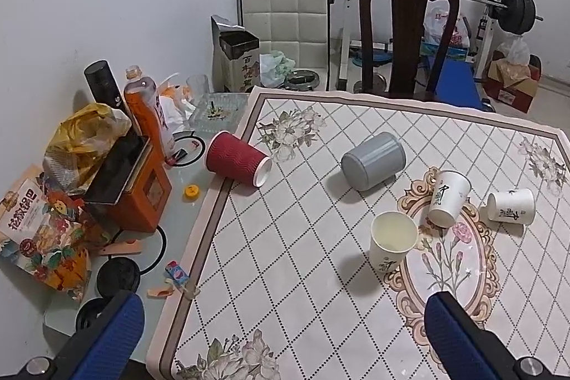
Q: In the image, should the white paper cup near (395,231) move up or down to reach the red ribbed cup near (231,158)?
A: up
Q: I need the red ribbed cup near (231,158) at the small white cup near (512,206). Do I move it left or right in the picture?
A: right
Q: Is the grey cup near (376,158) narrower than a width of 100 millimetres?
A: yes
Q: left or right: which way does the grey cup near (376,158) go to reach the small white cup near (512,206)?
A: right
